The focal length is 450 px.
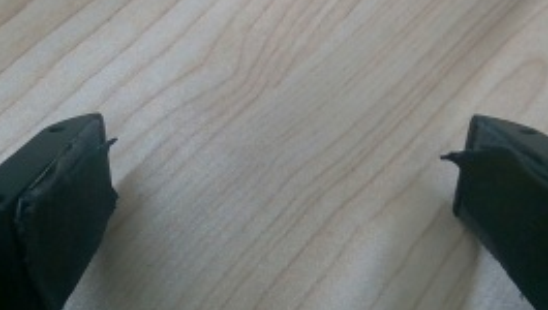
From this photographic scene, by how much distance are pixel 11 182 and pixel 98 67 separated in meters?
0.058

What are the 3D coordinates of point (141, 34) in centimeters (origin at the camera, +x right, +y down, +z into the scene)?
(-3.6, -3.3, 11.9)

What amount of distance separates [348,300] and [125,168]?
0.058 metres

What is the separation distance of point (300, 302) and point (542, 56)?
9.2 centimetres

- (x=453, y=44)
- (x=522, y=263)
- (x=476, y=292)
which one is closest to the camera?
(x=522, y=263)

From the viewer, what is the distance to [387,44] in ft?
0.399

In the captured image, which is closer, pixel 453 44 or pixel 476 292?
pixel 476 292

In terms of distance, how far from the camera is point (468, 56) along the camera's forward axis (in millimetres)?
121

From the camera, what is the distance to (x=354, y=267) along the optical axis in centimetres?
9.7

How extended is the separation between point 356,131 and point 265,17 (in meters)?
0.041

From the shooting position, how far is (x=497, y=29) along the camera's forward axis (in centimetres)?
12.6

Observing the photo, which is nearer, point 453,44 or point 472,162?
point 472,162

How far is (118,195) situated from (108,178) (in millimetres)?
12

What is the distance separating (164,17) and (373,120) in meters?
0.063

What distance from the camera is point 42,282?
0.063m

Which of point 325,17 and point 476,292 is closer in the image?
point 476,292

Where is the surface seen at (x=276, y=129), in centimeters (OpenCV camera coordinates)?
(0.0, -0.6, 10.9)

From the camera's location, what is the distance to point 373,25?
4.88 inches

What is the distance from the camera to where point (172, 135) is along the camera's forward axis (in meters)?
0.107

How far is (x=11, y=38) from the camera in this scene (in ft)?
0.379

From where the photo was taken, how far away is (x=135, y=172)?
0.336 ft

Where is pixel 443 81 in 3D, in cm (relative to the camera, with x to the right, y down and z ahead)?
(4.4, -1.9, 11.8)

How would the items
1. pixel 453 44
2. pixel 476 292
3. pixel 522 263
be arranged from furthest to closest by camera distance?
pixel 453 44 > pixel 476 292 > pixel 522 263
